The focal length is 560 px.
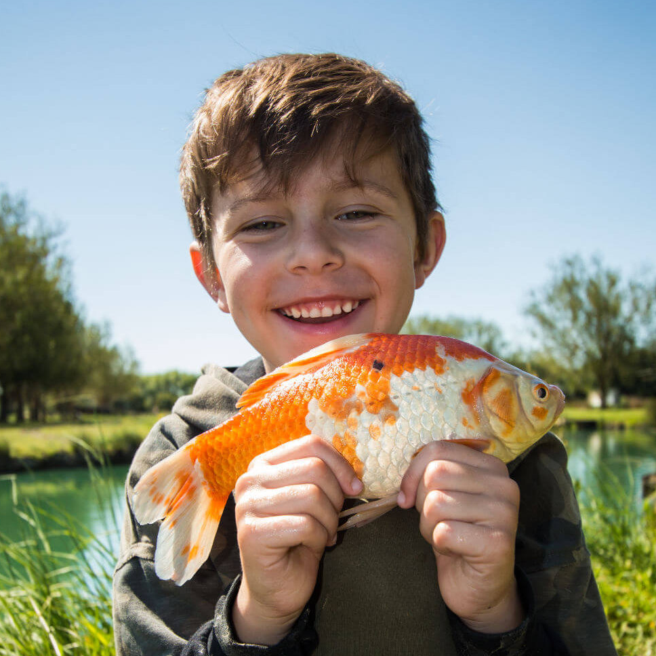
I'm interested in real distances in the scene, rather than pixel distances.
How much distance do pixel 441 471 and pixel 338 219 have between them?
0.78 metres

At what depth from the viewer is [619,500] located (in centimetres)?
420

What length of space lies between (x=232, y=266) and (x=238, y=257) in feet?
0.12

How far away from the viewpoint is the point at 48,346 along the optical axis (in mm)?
26007

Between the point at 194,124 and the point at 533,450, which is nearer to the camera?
the point at 533,450

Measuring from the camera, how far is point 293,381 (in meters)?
1.04

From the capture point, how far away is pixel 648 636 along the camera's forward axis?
2.94m

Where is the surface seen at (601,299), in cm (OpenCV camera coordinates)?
(1801, -190, 3665)

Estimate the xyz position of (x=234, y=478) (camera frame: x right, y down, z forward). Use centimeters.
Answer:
(-18, 28, 105)

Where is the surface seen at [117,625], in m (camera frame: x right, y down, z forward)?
(-0.51, 0.72, 1.34)

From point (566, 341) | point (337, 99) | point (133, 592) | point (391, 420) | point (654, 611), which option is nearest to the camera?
point (391, 420)

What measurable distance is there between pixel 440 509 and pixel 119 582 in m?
0.87

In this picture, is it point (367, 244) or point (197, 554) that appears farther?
point (367, 244)

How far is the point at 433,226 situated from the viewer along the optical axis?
73.1 inches

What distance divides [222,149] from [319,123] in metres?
0.29

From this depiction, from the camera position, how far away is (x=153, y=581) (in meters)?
1.31

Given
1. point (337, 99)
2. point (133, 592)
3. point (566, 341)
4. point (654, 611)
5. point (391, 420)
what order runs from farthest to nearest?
point (566, 341) > point (654, 611) > point (337, 99) > point (133, 592) > point (391, 420)

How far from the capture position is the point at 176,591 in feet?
4.29

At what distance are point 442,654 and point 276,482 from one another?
0.74m

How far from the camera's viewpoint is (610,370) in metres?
36.7

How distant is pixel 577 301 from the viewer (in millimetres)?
36812

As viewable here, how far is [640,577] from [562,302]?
36.4 meters
